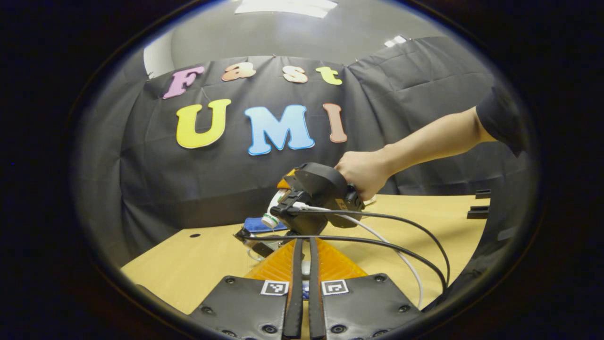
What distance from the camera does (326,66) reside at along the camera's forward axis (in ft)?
3.334

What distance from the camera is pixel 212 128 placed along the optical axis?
2.292 feet

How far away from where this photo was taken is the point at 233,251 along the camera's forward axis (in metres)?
0.385

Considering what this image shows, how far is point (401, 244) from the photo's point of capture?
0.286 metres

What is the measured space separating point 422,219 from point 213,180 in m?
0.932

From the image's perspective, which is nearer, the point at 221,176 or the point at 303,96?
the point at 221,176

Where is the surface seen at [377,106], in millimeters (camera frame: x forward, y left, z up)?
(906, -556, 578)

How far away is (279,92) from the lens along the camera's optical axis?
0.850 m

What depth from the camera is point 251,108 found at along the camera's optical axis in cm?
78.3

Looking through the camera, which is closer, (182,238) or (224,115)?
(182,238)

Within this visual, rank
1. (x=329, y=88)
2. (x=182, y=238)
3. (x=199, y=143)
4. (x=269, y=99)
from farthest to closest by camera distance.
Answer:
(x=329, y=88)
(x=269, y=99)
(x=199, y=143)
(x=182, y=238)

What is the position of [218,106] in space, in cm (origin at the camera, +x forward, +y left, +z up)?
(72.4, 50.6, 47.5)

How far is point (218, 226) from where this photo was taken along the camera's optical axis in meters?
0.668

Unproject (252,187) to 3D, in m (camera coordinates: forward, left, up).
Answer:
(0.738, 0.255, -0.074)

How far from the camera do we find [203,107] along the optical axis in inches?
27.32

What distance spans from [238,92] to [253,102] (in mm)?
149

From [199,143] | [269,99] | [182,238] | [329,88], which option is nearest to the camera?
[182,238]

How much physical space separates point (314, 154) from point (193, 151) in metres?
0.694

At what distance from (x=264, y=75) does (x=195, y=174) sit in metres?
0.884

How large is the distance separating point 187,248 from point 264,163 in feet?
1.956

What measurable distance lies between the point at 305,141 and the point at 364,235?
0.646 meters

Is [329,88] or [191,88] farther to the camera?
[329,88]

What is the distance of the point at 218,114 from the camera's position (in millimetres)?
718
